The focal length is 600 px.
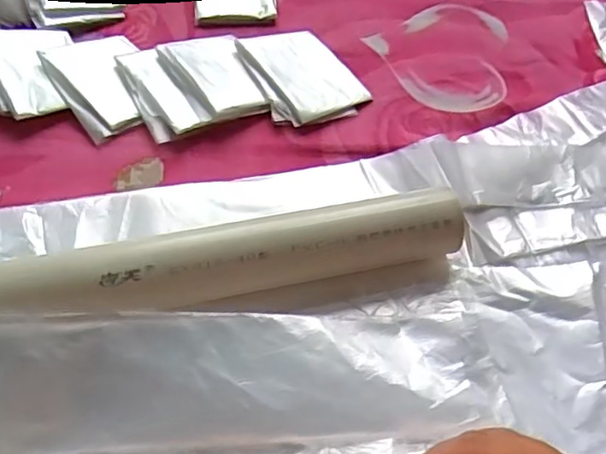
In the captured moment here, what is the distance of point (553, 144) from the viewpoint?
398 millimetres

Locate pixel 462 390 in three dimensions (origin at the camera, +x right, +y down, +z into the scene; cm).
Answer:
(7.9, 8.0, 29.4)

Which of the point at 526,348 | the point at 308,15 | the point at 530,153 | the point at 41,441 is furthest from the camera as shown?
the point at 308,15

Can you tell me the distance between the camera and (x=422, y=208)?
0.32 meters

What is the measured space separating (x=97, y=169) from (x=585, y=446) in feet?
1.05

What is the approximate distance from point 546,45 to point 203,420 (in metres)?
0.39

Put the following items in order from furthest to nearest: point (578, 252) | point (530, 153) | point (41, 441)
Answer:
point (530, 153), point (578, 252), point (41, 441)

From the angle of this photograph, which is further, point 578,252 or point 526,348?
point 578,252

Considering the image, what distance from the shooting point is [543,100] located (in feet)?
1.43

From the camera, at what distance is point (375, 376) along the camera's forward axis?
11.59 inches

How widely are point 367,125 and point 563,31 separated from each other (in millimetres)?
201

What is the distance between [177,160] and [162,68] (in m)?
0.08

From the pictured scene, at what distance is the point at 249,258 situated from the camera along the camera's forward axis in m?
0.31

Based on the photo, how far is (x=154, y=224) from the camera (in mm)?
354

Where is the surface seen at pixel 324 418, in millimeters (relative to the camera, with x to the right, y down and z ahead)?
(10, 92, 286)

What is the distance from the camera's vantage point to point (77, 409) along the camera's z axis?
0.28m

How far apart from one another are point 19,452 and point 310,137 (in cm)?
25.3

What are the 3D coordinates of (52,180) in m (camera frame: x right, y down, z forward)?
(-0.159, -0.030, 0.379)

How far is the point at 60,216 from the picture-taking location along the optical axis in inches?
13.96

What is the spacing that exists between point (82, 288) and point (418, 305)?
0.17 meters

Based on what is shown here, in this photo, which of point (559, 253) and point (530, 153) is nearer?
point (559, 253)

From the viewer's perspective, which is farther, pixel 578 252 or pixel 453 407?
pixel 578 252

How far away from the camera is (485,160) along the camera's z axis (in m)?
0.38
